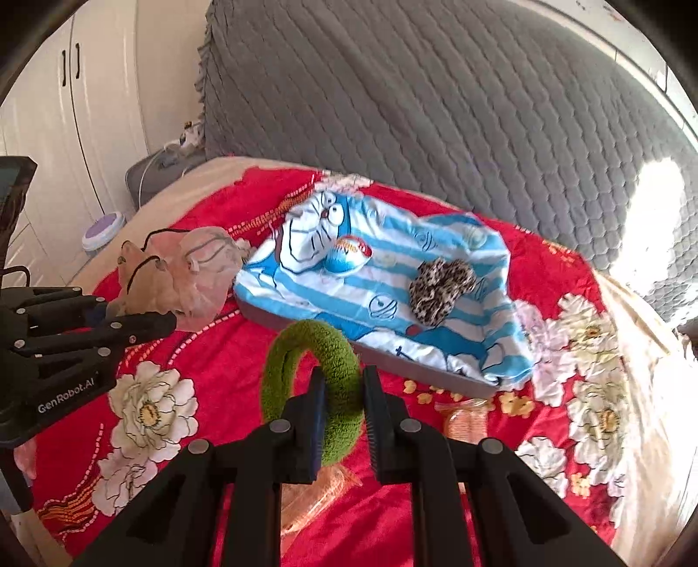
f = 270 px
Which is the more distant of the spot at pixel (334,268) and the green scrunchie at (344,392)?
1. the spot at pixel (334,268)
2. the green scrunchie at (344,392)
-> 1. the spot at pixel (334,268)
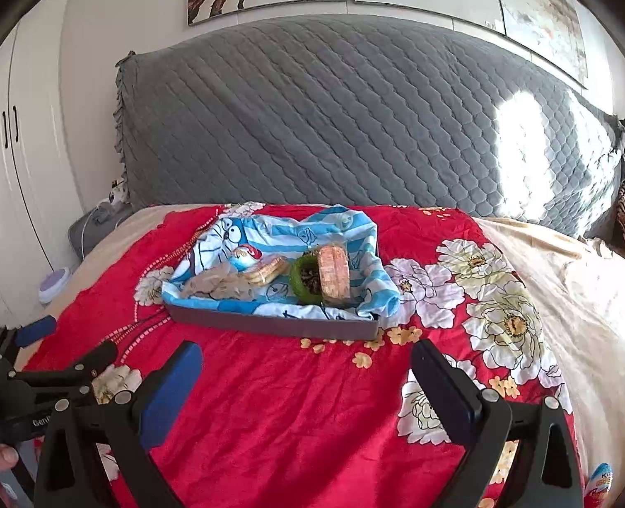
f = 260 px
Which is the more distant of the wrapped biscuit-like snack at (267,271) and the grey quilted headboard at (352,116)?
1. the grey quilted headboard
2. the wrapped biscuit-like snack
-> 1. the grey quilted headboard
